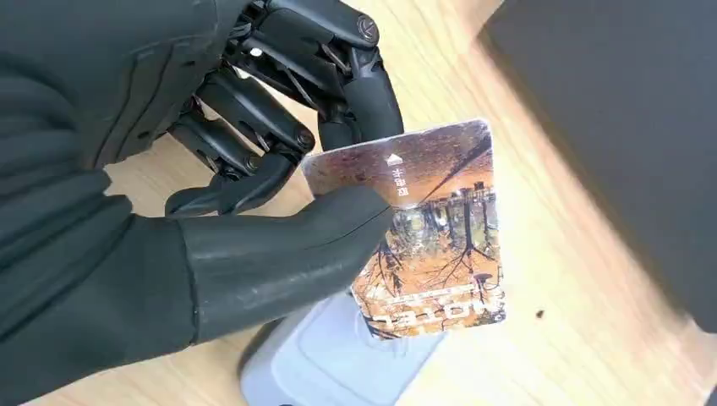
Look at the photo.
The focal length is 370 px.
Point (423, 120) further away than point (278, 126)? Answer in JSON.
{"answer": true}
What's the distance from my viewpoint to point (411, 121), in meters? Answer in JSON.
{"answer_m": 0.237}
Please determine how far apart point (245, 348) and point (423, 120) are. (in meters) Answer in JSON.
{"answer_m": 0.179}
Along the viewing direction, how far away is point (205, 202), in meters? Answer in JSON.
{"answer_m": 0.151}
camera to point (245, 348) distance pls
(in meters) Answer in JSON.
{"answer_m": 0.214}
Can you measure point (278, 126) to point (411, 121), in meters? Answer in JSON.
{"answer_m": 0.107}
